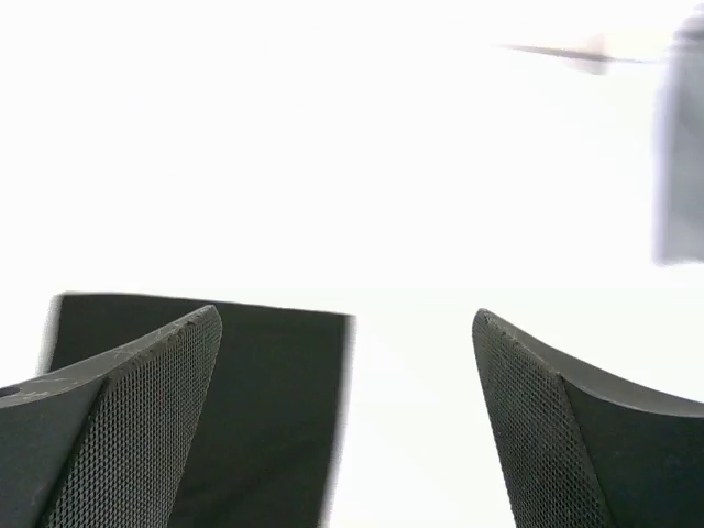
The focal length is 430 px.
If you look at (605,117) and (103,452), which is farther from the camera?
(605,117)

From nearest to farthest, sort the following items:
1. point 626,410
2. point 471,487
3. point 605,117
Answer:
point 626,410 → point 471,487 → point 605,117

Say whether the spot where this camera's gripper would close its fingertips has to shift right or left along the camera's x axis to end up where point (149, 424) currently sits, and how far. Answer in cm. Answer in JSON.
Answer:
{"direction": "left", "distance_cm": 4.4}

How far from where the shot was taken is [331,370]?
1.359ft

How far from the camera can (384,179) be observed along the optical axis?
1.454 feet

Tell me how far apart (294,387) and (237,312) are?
3.64 inches

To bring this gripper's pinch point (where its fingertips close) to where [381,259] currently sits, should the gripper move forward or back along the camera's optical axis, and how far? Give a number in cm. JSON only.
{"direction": "forward", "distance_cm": 28.1}

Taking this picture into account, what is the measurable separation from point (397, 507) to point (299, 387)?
0.461 ft

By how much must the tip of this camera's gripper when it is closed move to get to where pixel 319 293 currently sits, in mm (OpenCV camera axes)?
(-36, 13, 278)

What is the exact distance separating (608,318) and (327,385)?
276mm

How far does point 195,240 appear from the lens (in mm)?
442

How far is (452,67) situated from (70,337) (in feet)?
1.589

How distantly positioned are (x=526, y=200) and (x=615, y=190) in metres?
0.090

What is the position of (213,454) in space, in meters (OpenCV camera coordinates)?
(-0.139, 0.183, 0.404)

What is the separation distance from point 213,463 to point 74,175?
1.102 ft

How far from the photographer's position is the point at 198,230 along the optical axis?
44.4 cm

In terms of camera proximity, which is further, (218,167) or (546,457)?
(218,167)

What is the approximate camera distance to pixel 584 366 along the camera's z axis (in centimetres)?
9.3

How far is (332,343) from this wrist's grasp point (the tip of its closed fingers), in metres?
0.277

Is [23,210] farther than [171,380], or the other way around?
[23,210]

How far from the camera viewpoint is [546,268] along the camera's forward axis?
420 millimetres

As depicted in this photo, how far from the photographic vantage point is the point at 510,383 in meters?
0.109

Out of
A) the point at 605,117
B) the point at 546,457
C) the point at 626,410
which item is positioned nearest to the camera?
the point at 626,410

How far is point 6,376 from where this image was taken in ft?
1.405

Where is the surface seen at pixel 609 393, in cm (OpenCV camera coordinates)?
(4.4, 2.3, 7.6)

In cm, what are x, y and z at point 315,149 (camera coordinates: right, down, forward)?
(-4.9, -11.7, 45.3)

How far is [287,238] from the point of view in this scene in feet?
1.436
